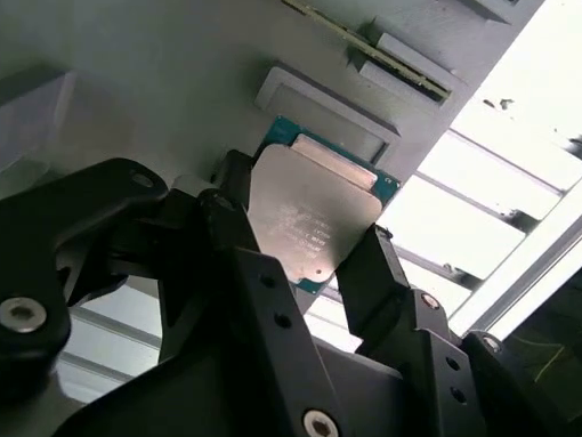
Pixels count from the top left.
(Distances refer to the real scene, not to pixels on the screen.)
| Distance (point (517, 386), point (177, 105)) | 15.2 cm. |
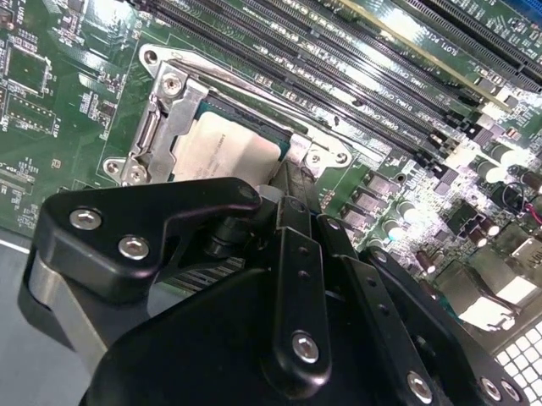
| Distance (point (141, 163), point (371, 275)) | 11.5 cm. |
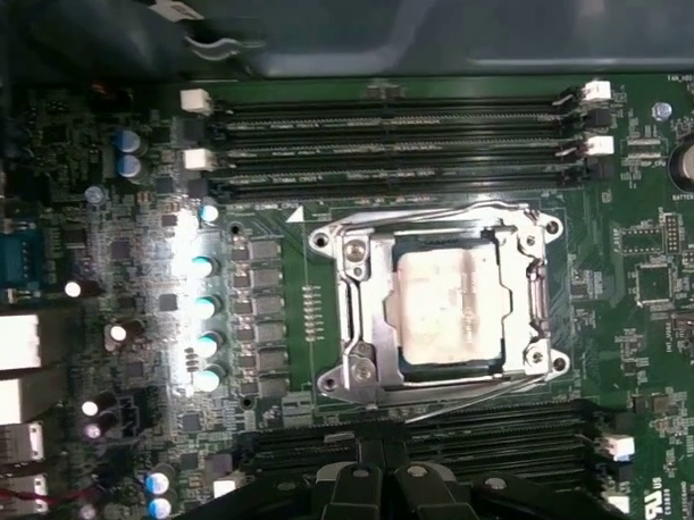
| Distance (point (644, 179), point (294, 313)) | 15.8 cm. |
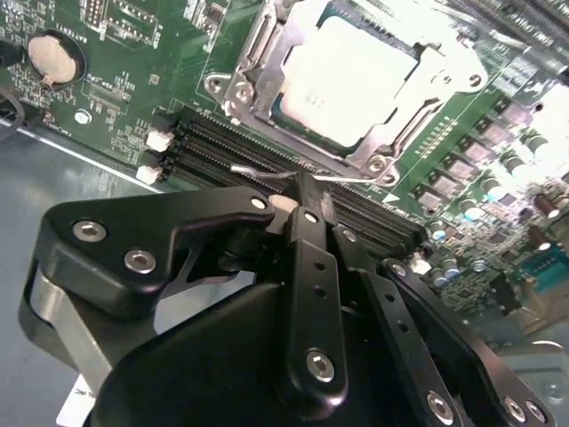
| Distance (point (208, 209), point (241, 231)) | 1.4 cm. |
